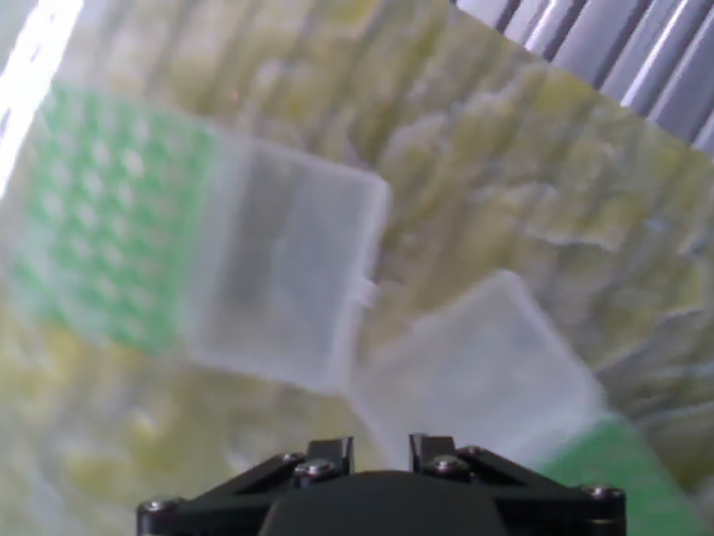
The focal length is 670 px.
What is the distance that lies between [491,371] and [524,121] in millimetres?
183

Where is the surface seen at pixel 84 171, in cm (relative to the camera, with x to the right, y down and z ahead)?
(-19.7, -7.0, 50.0)

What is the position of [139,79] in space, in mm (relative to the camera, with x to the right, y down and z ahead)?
(-155, -134, 489)

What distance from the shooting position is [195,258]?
0.502 meters

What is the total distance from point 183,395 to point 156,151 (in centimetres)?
18.2

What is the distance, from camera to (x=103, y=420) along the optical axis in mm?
522

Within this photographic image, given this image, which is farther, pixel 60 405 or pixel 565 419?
pixel 60 405

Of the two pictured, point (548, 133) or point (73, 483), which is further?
point (73, 483)

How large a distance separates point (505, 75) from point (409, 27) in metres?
0.075

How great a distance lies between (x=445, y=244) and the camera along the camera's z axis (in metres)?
0.486

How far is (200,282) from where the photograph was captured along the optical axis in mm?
503

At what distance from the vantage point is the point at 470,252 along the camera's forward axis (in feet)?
1.592

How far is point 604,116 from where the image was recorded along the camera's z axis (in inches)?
18.40

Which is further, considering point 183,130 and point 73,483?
point 73,483

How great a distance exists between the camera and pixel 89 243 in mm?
507

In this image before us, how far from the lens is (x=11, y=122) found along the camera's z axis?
50.0cm

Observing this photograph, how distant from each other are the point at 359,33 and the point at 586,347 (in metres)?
0.279

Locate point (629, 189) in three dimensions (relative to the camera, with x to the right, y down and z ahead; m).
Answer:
(0.195, -0.056, 0.471)

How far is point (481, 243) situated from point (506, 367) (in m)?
0.094

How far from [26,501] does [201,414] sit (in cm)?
15.4

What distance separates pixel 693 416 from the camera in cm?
48.6
